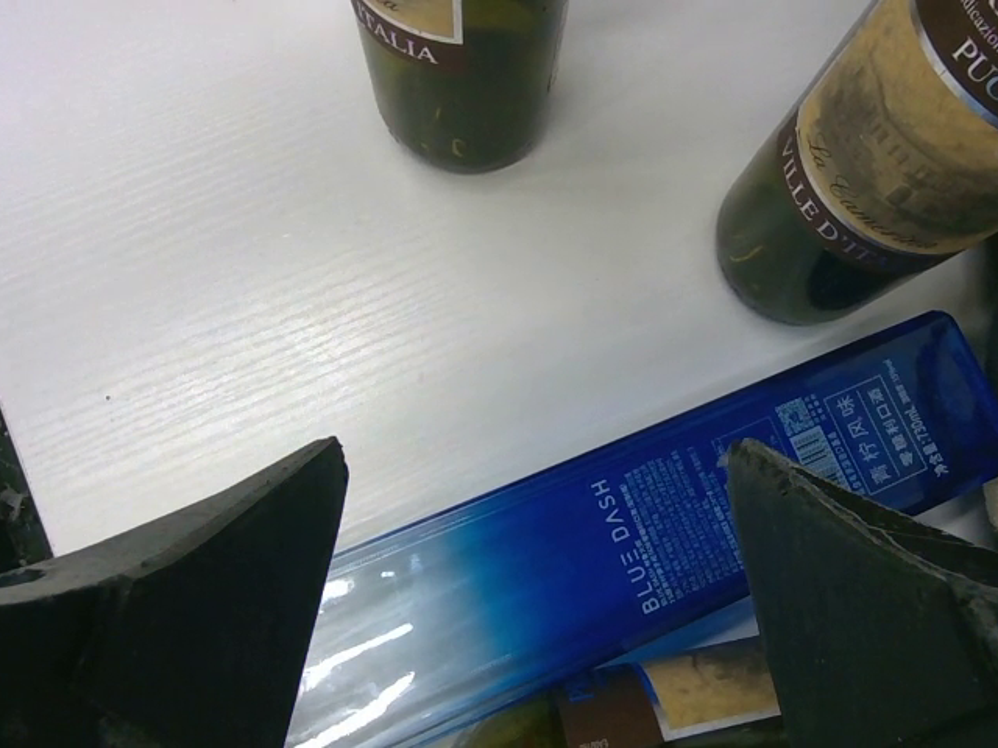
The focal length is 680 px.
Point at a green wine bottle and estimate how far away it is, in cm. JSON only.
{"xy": [459, 53], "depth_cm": 21.2}
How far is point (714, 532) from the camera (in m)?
0.21
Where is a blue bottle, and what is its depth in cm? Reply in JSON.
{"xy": [496, 599], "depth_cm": 20.0}
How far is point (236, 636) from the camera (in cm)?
9.6
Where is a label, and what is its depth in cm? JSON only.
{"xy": [414, 39], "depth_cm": 20.8}
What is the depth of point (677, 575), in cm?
20.2
